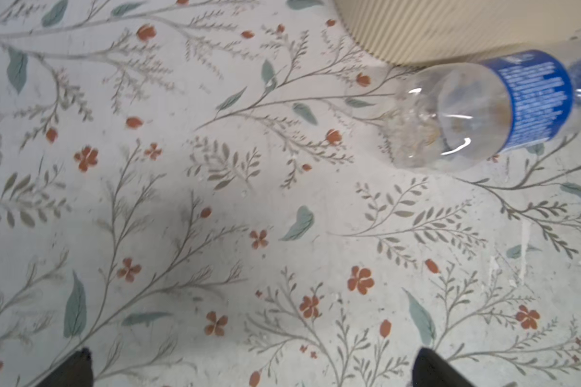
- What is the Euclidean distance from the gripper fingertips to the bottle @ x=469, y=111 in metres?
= 0.187
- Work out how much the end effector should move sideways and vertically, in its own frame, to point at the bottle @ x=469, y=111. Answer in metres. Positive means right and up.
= [0.132, 0.038]
